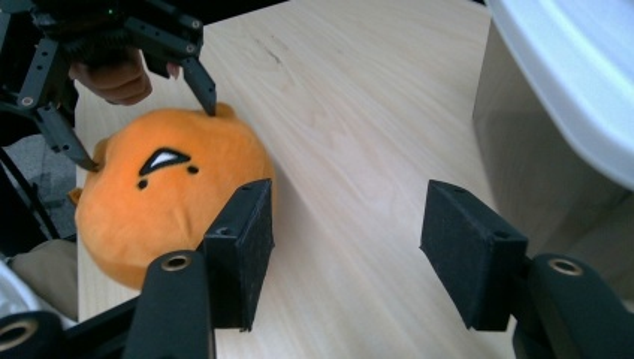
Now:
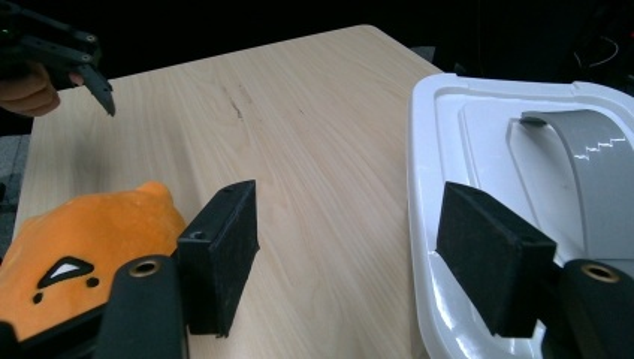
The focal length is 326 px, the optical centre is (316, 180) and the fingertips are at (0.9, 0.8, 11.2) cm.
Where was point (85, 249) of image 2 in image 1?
[179, 141]
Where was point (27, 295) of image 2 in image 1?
[131, 183]
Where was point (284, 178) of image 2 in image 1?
[337, 109]
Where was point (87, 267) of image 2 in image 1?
[184, 156]
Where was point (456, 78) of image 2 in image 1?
out of view
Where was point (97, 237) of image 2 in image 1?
[187, 133]
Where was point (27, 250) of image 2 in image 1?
[119, 149]
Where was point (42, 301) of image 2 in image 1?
[148, 186]
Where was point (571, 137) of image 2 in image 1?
out of view
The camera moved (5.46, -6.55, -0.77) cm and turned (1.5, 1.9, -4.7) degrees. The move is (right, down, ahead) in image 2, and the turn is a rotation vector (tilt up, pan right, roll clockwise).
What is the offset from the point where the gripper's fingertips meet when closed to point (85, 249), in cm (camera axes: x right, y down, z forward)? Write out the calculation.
Match in image 1: (179, 141)
Lens distortion: small
With the camera's turn undone = (179, 141) rotated by (-1.5, -1.9, 4.7) degrees = (170, 137)
Disparity in y = 137 - 249 = -112 px
Pixels from centre = 137 - 180 = -43 px
Depth = (focal length * move down - pixels from centre * move ahead) / disparity = (326 * (-6.55) - (-43) * (-0.77)) / (-112) = (-2135.3 - 33.11) / (-112) = -2168.41 / (-112) = 19.4 cm
Right of the camera ~ -13.9 cm
Down from the camera ~ 4.1 cm
Offset = (right, down, depth) - fingertips = (-13.9, 4.1, 19.4) - (0.9, 0.8, 11.2) = (-14.8, 3.3, 8.2) cm
Would the fingertips close on that exact spot? no
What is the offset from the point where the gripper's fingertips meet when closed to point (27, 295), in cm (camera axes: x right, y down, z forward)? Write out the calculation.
Match in image 1: (131, 183)
Lens distortion: small
With the camera's turn undone = (131, 183) rotated by (-1.5, -1.9, 4.7) degrees = (116, 176)
Disparity in y = 176 - 295 = -119 px
Pixels from centre = 176 - 180 = -4 px
Depth = (focal length * move down - pixels from centre * move ahead) / disparity = (326 * (-6.55) - (-4) * (-0.77)) / (-119) = (-2135.3 - 3.08) / (-119) = -2138.38 / (-119) = 18.0 cm
Right of the camera ~ -16.1 cm
Down from the camera ~ 6.4 cm
Offset = (right, down, depth) - fingertips = (-16.1, 6.4, 18.0) - (0.9, 0.8, 11.2) = (-17.0, 5.6, 6.8) cm
Would the fingertips close on that exact spot? no
